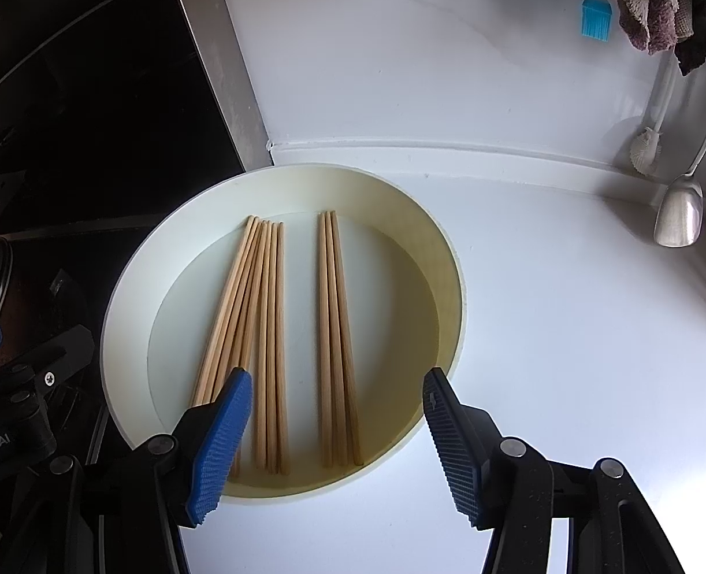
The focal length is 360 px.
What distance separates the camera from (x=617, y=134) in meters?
0.31

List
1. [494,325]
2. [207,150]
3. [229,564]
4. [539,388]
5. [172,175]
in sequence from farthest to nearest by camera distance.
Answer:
[172,175] > [207,150] > [494,325] > [539,388] > [229,564]

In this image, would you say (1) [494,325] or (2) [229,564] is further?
(1) [494,325]

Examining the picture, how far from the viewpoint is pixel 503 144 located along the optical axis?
369 millimetres

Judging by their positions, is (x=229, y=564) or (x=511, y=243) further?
(x=511, y=243)

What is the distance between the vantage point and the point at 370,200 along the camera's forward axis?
316mm

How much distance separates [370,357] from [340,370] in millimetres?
26

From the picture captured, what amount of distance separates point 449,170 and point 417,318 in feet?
0.71

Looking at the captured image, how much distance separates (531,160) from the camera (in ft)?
1.20

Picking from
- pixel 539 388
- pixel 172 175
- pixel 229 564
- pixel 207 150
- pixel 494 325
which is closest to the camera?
pixel 229 564

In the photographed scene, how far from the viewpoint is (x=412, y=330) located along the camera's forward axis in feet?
0.90

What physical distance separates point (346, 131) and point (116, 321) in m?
0.32

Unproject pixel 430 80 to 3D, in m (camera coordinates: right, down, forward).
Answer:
(0.083, -0.216, 0.320)

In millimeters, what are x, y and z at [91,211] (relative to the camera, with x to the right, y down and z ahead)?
(-394, -117, 422)

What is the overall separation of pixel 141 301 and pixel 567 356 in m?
0.39

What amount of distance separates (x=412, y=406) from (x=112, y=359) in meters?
0.24

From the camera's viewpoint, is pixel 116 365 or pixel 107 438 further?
pixel 107 438

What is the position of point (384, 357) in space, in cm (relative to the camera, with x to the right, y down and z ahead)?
(2.4, 5.3, 26.5)

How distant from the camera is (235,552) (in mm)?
210

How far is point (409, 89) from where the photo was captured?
333mm

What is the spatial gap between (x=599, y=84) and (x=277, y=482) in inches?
19.05

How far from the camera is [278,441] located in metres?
0.23

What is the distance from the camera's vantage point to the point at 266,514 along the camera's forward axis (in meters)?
0.23
